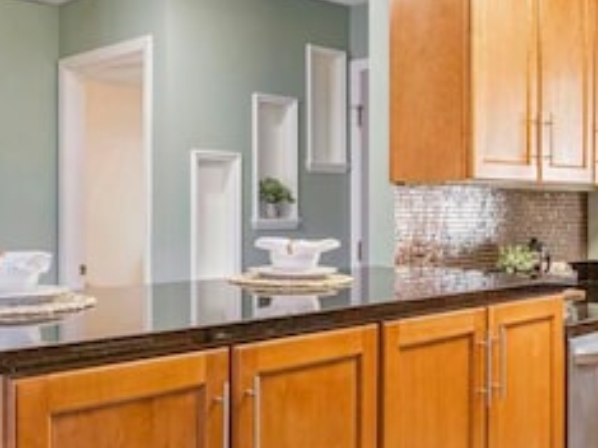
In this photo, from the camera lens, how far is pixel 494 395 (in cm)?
224

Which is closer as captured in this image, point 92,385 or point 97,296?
point 92,385

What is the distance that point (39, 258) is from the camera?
1694 mm

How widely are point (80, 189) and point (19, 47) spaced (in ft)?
3.02

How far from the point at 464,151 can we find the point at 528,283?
693 mm

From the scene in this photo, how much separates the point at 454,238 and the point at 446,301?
4.89 feet

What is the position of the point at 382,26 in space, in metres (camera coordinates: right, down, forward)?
(0.34, -0.80, 3.19)

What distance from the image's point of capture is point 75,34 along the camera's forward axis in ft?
15.1

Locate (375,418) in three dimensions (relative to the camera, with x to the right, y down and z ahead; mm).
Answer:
(176, 457, 1862)

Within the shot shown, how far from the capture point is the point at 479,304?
2.18 metres

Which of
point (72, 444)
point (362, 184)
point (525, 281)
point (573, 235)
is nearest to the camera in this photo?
point (72, 444)

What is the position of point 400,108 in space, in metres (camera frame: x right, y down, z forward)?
(0.40, -0.46, 3.10)

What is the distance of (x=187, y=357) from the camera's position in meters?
1.45

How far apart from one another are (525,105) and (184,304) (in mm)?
1913

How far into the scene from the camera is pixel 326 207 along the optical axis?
4.81 m

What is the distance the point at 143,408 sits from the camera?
4.59 ft

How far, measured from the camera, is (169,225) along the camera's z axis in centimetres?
406

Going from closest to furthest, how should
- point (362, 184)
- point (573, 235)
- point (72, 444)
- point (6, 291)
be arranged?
point (72, 444) → point (6, 291) → point (573, 235) → point (362, 184)

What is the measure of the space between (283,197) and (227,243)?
416mm

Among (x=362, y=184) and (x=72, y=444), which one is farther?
(x=362, y=184)

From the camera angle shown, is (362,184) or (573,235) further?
(362,184)

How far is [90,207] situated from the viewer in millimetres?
5017

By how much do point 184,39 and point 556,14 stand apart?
1837mm
